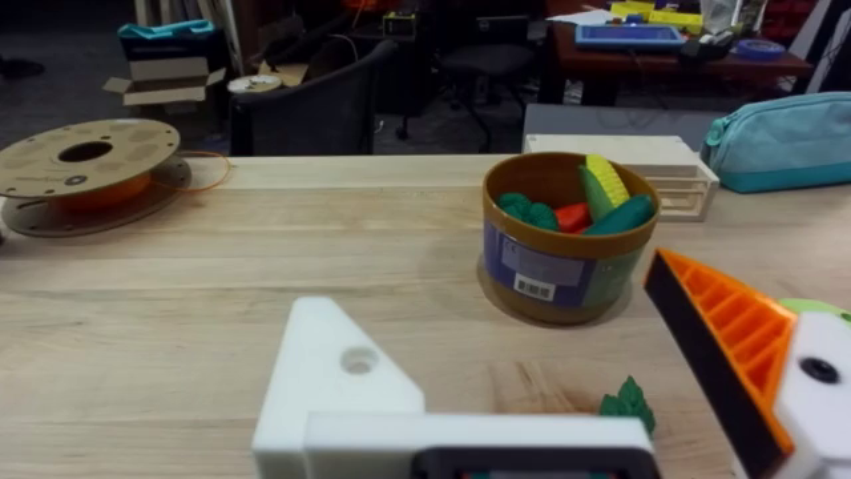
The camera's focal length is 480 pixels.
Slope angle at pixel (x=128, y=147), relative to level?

2 degrees.

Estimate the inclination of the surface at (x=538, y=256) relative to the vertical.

4 degrees.

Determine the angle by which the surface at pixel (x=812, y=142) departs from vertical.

23 degrees.

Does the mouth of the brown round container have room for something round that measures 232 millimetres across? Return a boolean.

False

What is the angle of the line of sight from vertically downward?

55 degrees.

